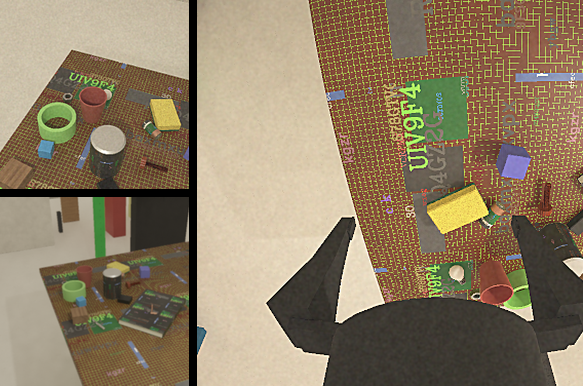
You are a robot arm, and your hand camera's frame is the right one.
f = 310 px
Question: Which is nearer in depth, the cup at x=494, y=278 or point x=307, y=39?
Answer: Looks like the cup at x=494, y=278.

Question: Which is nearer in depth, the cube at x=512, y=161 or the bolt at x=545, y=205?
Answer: Looks like the cube.

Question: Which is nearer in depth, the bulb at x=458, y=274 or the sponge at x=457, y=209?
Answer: Looks like the sponge.

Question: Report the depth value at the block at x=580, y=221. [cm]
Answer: Depth: 53.3 cm.

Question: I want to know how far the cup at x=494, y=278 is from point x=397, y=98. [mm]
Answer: Around 392 mm.

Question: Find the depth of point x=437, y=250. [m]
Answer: Approximately 0.620 m.

